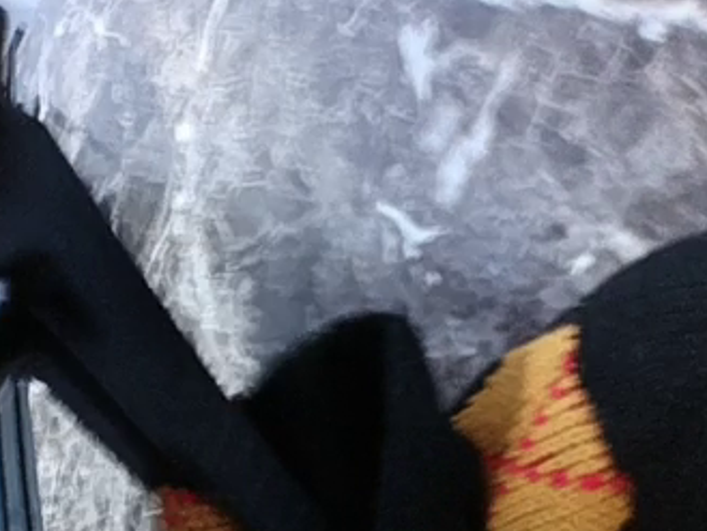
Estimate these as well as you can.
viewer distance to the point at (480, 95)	4.8 in
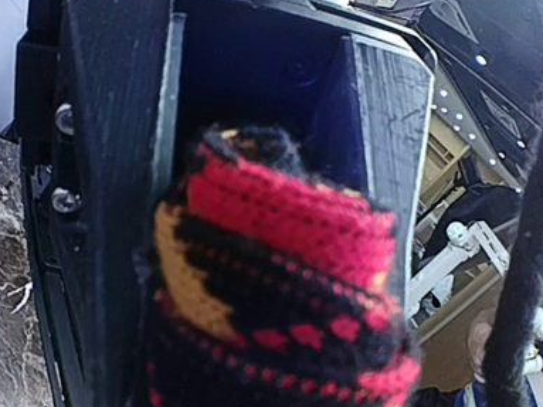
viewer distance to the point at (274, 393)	1.9 in
